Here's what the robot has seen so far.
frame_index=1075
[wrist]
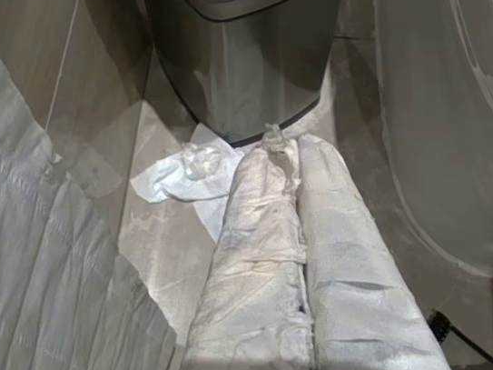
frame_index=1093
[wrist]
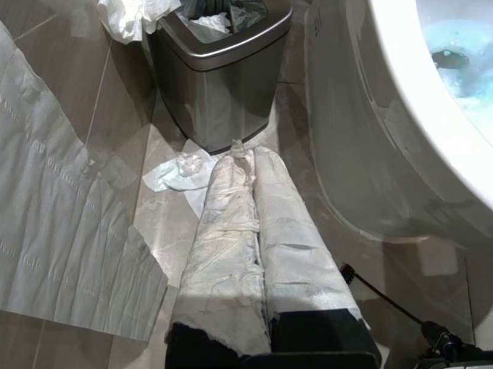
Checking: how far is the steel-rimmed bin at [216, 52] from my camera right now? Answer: approximately 0.524 meters
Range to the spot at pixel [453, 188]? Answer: approximately 0.350 meters
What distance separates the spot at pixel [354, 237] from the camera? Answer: approximately 0.779 meters
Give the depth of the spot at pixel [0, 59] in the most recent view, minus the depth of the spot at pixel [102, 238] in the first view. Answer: -0.189 meters
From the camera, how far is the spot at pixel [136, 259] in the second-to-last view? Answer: approximately 0.756 meters
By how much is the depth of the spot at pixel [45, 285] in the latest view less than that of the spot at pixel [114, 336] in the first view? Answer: 0.197 meters
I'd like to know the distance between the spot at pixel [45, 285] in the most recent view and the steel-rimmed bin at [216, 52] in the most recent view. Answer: approximately 0.399 meters
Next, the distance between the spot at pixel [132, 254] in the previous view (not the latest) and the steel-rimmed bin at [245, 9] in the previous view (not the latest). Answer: approximately 0.361 meters
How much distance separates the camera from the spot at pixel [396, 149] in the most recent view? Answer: approximately 0.429 meters
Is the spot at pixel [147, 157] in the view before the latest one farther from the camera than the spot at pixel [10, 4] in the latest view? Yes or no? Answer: yes
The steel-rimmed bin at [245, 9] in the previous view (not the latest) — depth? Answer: approximately 0.543 meters
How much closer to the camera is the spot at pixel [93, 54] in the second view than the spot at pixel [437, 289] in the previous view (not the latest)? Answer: 0.255 meters
